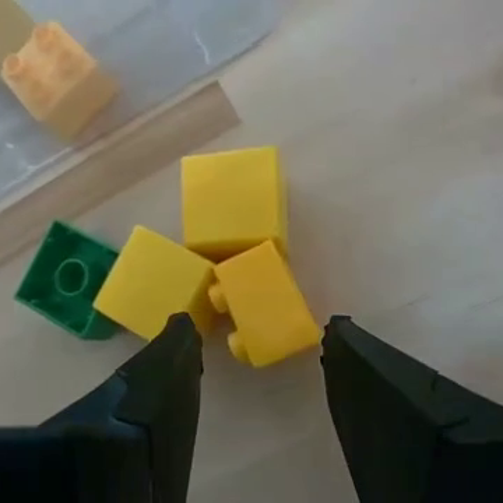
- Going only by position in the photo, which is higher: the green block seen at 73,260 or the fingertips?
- the green block seen at 73,260
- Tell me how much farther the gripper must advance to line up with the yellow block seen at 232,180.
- 4.2 cm
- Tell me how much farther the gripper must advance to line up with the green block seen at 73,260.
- 5.0 cm
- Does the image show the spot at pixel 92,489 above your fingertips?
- no
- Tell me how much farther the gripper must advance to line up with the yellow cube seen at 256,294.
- 2.1 cm
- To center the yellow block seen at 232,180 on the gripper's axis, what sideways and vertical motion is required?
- 0.7 cm left, 2.9 cm up
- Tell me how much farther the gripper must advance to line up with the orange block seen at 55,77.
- 8.8 cm
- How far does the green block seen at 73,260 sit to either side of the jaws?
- 6.2 cm left
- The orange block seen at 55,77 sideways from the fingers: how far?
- 7.4 cm left
